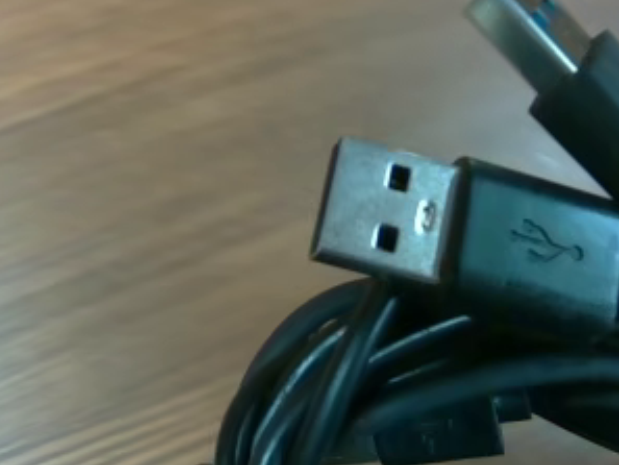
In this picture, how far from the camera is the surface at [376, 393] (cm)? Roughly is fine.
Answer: approx. 9 centimeters
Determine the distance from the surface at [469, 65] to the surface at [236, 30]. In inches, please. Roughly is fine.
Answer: approx. 4 inches
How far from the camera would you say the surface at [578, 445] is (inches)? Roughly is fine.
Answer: approx. 12 inches
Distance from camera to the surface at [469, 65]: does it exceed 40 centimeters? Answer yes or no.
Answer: no
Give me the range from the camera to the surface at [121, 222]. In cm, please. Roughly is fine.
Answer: approx. 26 centimeters
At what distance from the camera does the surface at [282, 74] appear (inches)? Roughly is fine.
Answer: approx. 11 inches
